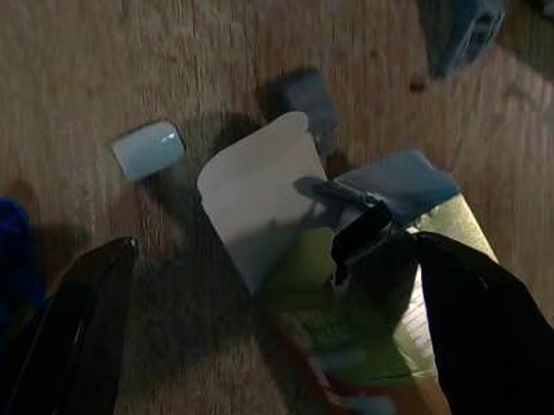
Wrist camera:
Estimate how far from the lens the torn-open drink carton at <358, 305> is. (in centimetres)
About 11.4 centimetres.
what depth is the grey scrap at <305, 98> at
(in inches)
Roughly 4.9 inches.
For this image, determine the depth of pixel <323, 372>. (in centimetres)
12.1 centimetres from the camera.
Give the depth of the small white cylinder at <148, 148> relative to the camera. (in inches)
It's roughly 5.0 inches from the lens.
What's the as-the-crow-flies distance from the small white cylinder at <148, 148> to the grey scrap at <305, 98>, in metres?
Approximately 0.037 metres.
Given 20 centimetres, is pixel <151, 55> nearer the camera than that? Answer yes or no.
Yes.
